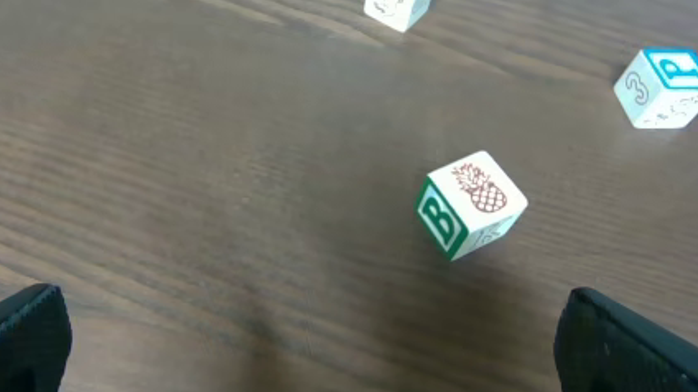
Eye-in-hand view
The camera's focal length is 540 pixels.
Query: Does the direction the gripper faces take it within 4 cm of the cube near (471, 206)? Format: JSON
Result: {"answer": false}
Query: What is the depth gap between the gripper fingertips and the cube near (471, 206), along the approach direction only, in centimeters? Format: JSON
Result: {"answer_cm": 10.4}
